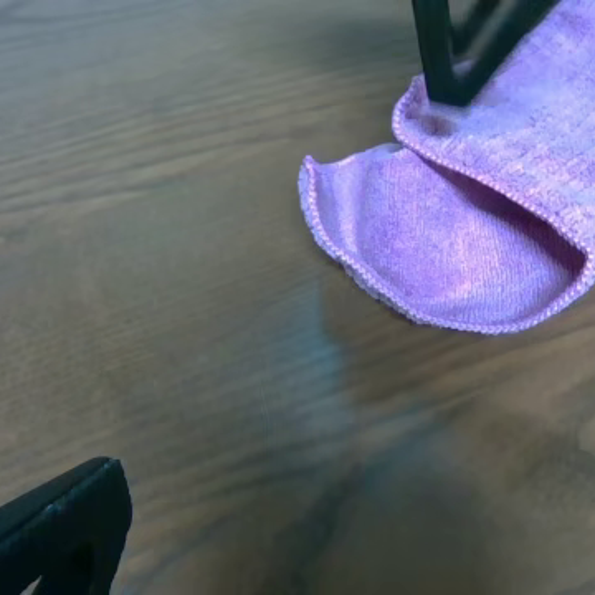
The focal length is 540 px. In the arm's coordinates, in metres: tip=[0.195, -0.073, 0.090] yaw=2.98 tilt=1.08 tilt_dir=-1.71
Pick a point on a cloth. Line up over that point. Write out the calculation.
Cloth: at (539, 189)
Spot straight below the gripper: (380, 577)
Error right in the picture ≈ 0.074 m
Error up in the picture ≈ 0.153 m
Picture right, in the arm's axes = (cos(yaw), sin(yaw)) = (cos(2.98), sin(2.98)) = (-0.987, 0.161)
Picture up, in the arm's axes = (-sin(yaw), cos(yaw)) = (-0.161, -0.987)
Move = error right · picture right + error up · picture up = 0.074 · (-0.987, 0.161) + 0.153 · (-0.161, -0.987) = (-0.098, -0.139) m
New position = tip + move = (0.195, -0.073) + (-0.098, -0.139) = (0.097, -0.212) m
Length of the move = √((-0.098)² + (-0.139)²) = 0.170 m
Lined up before the move (within 0.02 m)? 0.170 ≥ 0.02, so no
